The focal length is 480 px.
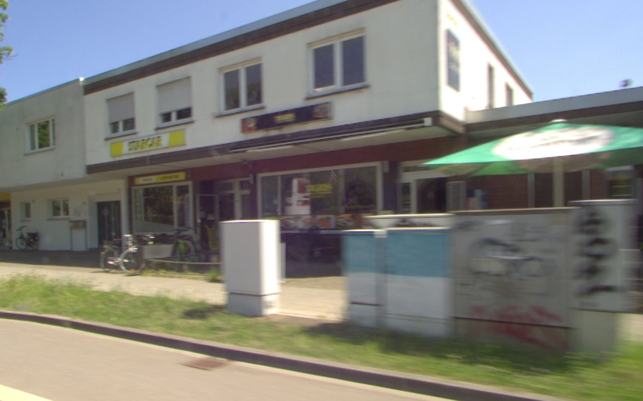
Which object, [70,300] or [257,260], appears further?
[70,300]

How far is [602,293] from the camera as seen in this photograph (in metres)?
4.70

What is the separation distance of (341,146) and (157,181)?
857 centimetres

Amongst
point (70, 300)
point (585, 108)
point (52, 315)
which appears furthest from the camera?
point (585, 108)

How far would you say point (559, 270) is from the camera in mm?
4943

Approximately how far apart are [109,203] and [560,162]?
18421mm

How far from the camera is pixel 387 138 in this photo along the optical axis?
13426 millimetres

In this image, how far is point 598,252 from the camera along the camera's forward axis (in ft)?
15.6

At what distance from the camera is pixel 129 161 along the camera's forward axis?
56.8ft

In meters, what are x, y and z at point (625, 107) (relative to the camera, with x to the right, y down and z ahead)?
(6.67, -1.96, 11.74)

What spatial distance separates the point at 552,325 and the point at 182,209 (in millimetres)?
19882

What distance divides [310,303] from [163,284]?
413 cm

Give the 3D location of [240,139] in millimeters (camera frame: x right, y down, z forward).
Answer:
(-2502, -1777, 14677)

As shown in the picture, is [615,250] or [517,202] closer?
[615,250]

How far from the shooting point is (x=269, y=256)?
7.23m

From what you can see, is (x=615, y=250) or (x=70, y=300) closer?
(x=615, y=250)

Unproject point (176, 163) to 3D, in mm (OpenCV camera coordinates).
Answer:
(-5237, -1304, 17073)

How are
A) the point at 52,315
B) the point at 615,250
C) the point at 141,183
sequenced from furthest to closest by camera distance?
the point at 141,183 → the point at 52,315 → the point at 615,250

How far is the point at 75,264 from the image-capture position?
15474 mm

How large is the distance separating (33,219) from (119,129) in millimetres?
9962

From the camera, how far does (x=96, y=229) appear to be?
21.7 meters

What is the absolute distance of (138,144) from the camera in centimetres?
1699

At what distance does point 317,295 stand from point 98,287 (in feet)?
15.9
